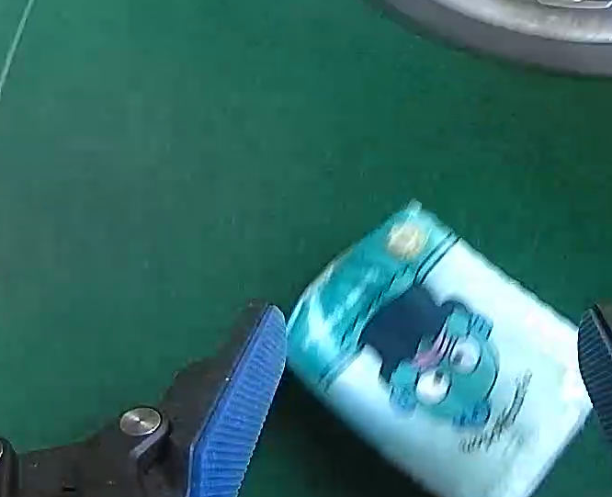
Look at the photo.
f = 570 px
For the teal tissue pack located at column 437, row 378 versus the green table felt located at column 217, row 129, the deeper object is the green table felt.
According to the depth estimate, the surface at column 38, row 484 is 74 mm from the camera.
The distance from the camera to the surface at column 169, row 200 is 187 mm.
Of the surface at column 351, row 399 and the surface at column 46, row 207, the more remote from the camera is the surface at column 46, row 207.
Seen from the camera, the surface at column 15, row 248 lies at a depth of 185 mm.
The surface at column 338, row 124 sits 192 mm from the camera.
